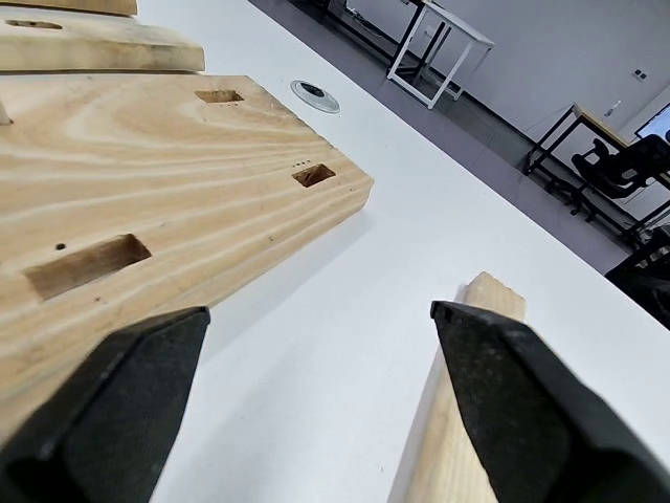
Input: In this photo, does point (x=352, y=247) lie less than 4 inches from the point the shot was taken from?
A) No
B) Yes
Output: A
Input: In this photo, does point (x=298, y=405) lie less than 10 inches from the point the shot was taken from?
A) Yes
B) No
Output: A
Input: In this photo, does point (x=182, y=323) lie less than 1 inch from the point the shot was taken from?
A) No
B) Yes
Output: A
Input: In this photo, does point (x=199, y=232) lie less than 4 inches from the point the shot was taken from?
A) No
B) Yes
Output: A
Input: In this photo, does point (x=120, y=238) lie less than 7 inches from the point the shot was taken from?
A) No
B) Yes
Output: B
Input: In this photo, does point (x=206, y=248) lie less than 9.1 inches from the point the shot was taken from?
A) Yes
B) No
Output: A
